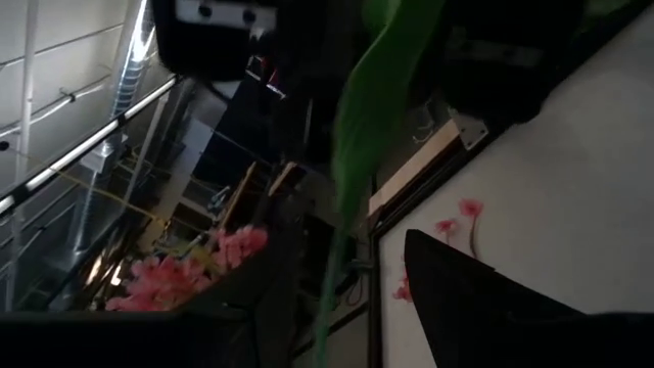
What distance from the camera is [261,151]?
15.319 feet

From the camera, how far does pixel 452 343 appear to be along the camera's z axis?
7.8cm

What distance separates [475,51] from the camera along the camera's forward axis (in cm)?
15.2

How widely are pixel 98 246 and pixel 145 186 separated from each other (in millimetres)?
1067

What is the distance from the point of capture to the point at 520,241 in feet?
1.40

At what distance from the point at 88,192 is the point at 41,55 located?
7.088ft

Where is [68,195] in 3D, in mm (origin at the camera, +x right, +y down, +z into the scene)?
(-3507, 116, 4412)

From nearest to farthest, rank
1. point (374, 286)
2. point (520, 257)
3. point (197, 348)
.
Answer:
point (197, 348) < point (520, 257) < point (374, 286)

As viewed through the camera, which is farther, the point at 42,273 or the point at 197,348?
the point at 42,273

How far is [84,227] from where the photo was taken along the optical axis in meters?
4.64

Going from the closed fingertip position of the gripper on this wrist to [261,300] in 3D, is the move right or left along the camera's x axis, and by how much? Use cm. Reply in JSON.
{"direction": "left", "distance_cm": 2.3}

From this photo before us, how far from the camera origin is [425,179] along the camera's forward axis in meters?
0.69

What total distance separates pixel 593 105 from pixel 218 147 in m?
4.71

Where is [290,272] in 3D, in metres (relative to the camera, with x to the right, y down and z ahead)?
(-0.010, 0.021, 0.082)

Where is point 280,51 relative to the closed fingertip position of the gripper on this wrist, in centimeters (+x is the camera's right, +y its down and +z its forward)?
(-3.1, -7.7, 3.1)

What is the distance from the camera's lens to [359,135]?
88 mm

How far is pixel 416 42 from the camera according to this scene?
7.8cm

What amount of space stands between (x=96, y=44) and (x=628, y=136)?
4443mm

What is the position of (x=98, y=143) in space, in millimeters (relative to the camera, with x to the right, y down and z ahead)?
(-2127, -401, 3024)

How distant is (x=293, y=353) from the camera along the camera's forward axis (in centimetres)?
275.5

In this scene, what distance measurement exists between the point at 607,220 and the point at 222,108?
4.91 m

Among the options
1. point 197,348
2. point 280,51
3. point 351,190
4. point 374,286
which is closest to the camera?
point 197,348

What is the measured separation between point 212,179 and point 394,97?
498.3 centimetres

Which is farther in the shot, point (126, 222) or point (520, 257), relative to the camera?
point (126, 222)

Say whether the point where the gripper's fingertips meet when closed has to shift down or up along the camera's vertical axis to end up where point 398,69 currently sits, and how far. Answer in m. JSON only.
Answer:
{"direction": "up", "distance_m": 0.048}

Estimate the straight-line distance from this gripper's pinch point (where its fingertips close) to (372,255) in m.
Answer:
0.63

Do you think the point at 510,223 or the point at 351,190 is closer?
the point at 351,190
